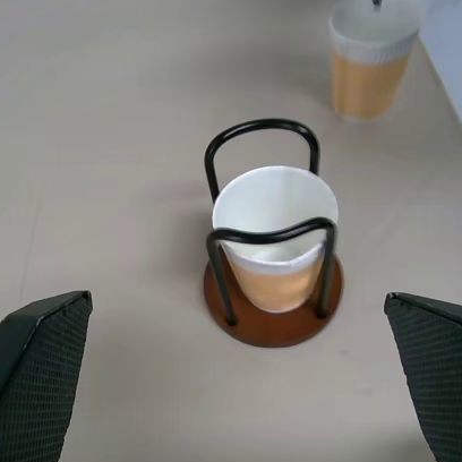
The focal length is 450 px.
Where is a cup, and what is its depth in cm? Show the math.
Location: (362, 80)
Opposite edges: (333, 59), (408, 59)
Size in the image = 408 - 333 = 75 px
Real size: about 5.9 cm
Distance = focal length * real size / size in the image = 450 * 5.9 / 75 = 35.4 cm
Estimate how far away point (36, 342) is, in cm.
7.4
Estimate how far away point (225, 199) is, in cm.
27.3
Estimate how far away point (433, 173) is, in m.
0.366
